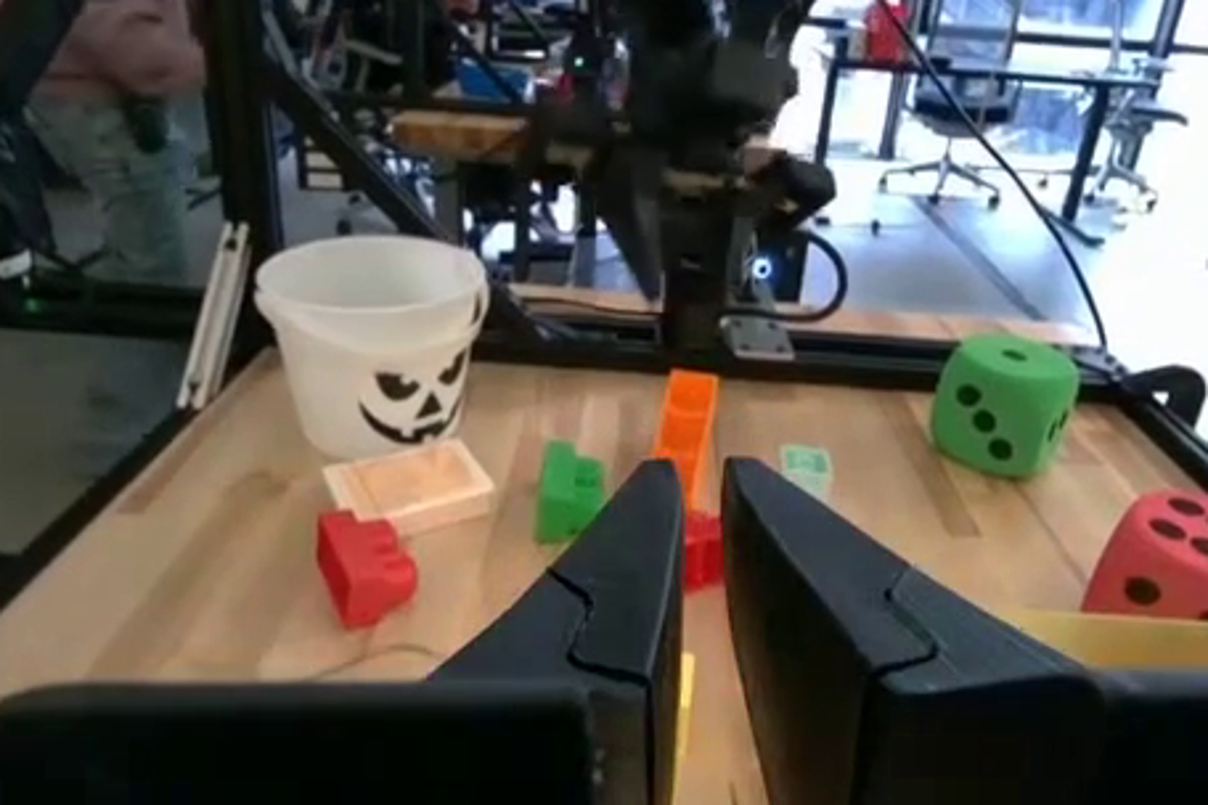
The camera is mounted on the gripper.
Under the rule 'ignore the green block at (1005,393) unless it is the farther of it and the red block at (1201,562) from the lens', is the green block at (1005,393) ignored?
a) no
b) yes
a) no

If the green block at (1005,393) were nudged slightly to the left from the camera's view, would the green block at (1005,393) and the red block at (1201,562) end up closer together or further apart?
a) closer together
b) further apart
b) further apart

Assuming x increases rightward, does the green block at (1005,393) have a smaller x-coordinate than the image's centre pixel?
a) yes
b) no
b) no

